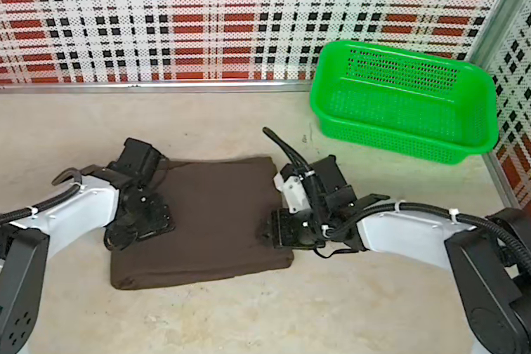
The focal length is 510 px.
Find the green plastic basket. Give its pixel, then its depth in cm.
(428, 105), 119.5 cm
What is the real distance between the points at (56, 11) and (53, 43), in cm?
9.9
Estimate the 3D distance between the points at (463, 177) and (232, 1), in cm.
61.4
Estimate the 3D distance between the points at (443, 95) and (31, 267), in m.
1.04
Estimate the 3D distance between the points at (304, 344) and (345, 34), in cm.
69.7
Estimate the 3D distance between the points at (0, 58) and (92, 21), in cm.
25.5
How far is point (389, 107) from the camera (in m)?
1.20
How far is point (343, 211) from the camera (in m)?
0.71
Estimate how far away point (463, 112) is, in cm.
116.7
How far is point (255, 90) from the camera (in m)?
1.29
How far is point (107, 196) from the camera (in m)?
0.68
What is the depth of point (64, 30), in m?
1.19
